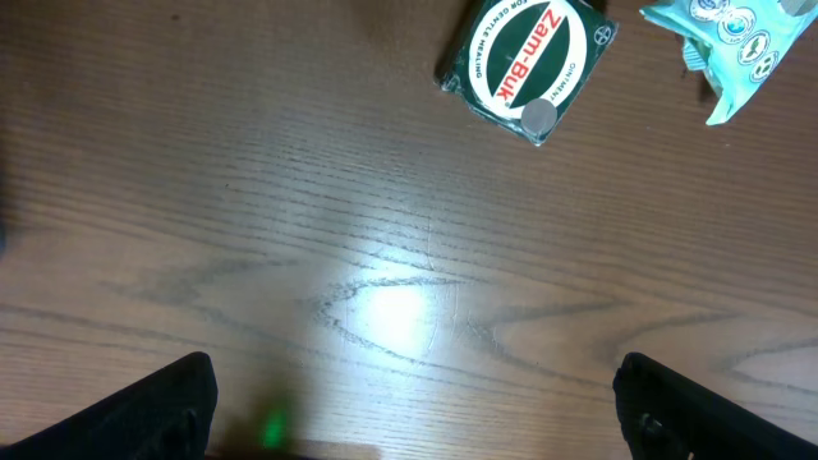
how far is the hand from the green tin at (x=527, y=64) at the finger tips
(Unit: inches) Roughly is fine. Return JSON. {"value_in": 6}
